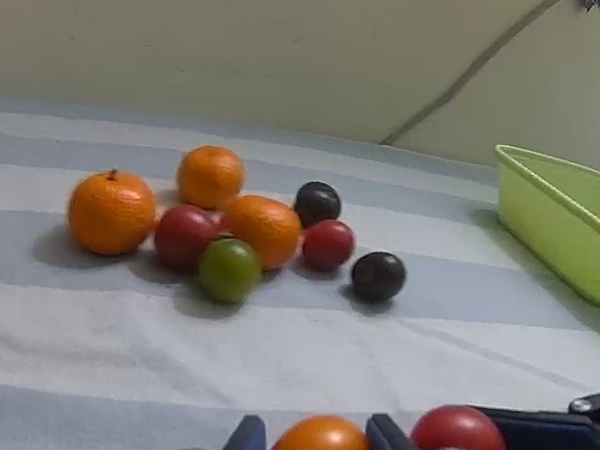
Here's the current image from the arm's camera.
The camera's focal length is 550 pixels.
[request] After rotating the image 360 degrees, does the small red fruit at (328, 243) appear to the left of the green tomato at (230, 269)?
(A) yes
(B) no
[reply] B
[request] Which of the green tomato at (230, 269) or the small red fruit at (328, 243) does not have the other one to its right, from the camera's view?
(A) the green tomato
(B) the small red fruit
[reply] B
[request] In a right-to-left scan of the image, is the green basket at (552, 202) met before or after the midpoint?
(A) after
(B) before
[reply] B
